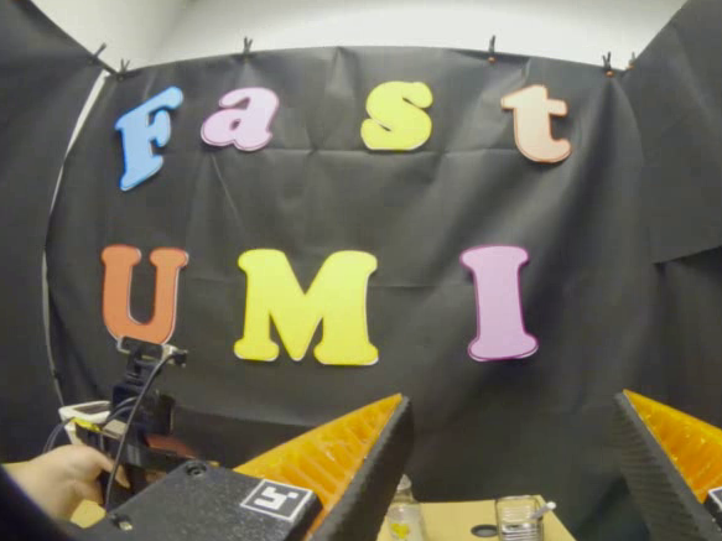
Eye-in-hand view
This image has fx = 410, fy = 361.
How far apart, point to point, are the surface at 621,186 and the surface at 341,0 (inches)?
55.4 inches
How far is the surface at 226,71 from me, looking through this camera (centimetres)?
109.6 centimetres
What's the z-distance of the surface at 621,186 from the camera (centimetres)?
87.1 centimetres
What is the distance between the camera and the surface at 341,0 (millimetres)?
1325 millimetres
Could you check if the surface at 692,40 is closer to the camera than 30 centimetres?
no
